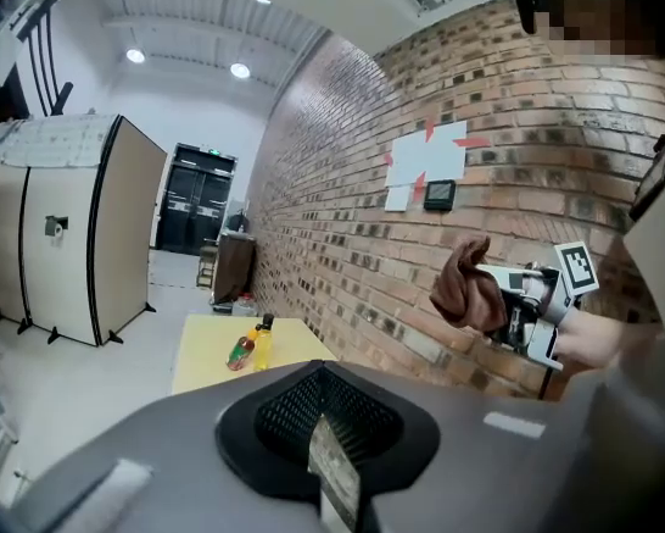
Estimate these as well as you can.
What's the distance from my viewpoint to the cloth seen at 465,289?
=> 21.0 centimetres.
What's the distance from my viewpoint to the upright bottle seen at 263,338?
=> 52.4 centimetres.
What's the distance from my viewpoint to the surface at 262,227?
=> 234.1 centimetres.
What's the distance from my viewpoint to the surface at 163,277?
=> 265.0 centimetres.
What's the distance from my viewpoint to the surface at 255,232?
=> 274.1 centimetres.
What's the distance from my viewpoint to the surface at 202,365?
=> 45.9 centimetres.
